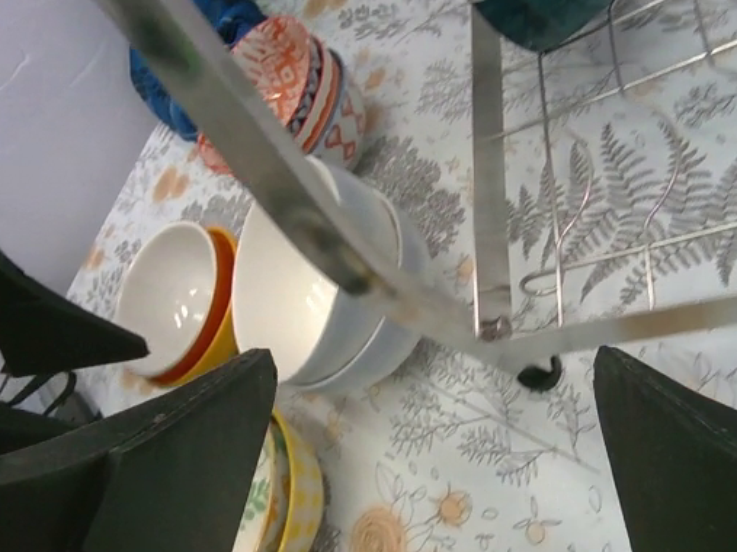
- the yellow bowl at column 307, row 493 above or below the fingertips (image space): below
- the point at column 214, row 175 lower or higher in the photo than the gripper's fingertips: higher
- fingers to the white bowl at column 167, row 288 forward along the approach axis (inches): 8
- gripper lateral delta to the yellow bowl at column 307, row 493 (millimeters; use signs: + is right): -68
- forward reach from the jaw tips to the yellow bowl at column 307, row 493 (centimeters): 3
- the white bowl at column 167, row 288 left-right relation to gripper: left
